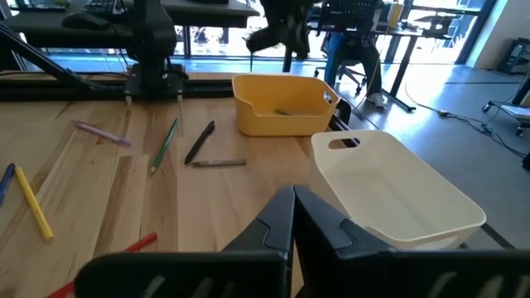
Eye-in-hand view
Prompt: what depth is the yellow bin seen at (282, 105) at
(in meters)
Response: 0.620 m from the camera.

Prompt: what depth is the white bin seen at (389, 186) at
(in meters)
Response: 0.416 m from the camera.

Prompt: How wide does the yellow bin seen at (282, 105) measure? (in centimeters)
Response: About 19.8 cm across.

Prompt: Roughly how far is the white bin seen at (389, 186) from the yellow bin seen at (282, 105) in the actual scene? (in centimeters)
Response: Around 30.2 cm, point to point.

